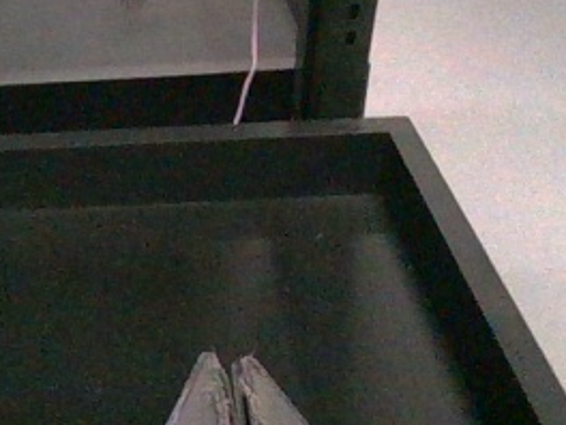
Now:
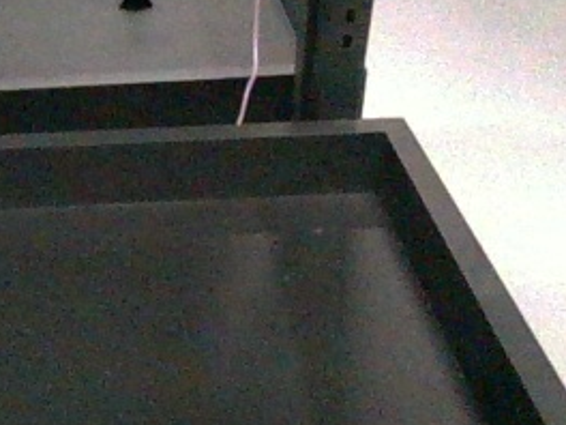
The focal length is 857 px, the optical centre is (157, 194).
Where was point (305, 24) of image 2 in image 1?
[307, 17]
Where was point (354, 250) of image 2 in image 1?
[357, 256]
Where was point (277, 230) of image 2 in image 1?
[278, 235]
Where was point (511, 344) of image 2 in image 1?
[523, 369]
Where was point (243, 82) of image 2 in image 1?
[242, 77]
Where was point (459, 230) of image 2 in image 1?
[468, 241]
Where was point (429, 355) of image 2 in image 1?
[435, 373]
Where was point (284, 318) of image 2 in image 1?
[283, 332]
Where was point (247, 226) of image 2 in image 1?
[245, 231]
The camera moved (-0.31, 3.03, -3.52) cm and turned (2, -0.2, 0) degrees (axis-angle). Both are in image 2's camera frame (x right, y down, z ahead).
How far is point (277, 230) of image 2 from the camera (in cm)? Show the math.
In image 1: (278, 235)
Lens distortion: small
With the camera's turn undone = (278, 235) rotated by (-2, 0.2, 0) degrees = (281, 265)
Parallax in y = 265 - 230 = 35 px
Pixels from centre = 265 - 194 = 71 px
Depth = (focal length × move down - pixels from centre × move ahead) / parallax = (857 × 3.03 - 71 × (-3.52)) / 35 = (2596.71 - (-249.92)) / 35 = 2846.63 / 35 = 81.3 cm
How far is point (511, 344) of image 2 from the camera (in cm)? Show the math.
In image 1: (523, 369)
Lens distortion: small
With the camera's turn undone = (523, 369) rotated by (-2, 0.2, 0) degrees = (529, 401)
Parallax in y = 401 - 344 = 57 px
Pixels from centre = 401 - 194 = 207 px
Depth = (focal length × move down - pixels from centre × move ahead) / parallax = (857 × 3.03 - 207 × (-3.52)) / 57 = (2596.71 - (-728.64)) / 57 = 3325.35 / 57 = 58.3 cm
